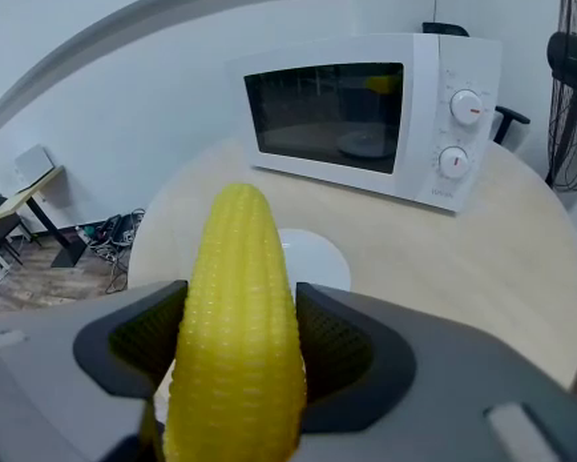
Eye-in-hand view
Q1. How much distance separates the camera from the yellow cob at pixel (233, 345)?
A1. ~6.8 centimeters

Q2. If I'm looking through this camera, how far away is the microwave at pixel (376, 113)?
A2. ~25.6 centimeters

Q3. Which is further into the scene, the spot at pixel (362, 113) or the spot at pixel (350, 73)?
A3. the spot at pixel (362, 113)

Q4. the plate at pixel (330, 254) further from lens than the spot at pixel (174, 47)
Yes or no?
A4. no

